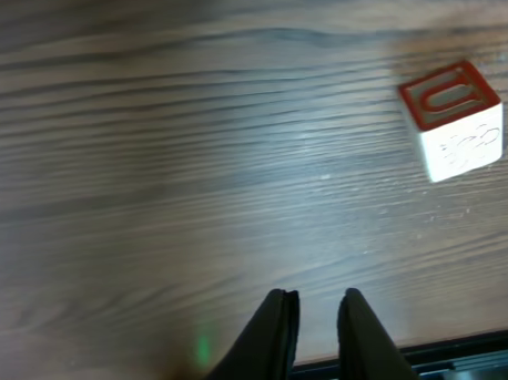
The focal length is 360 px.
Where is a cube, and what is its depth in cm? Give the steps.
Position in the image: (451, 101)
Opposite edges: (438, 70), (472, 168)
Size in the image = √((472 − 438)² + (168 − 70)²) = 104 px
Actual size ≈ 4.2 cm
Depth = focal length × actual size / size in the image = 360 × 4.2 / 104 = 14.5 cm
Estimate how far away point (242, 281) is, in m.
0.246
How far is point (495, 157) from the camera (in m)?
0.143
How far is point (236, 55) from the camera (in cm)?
13.1
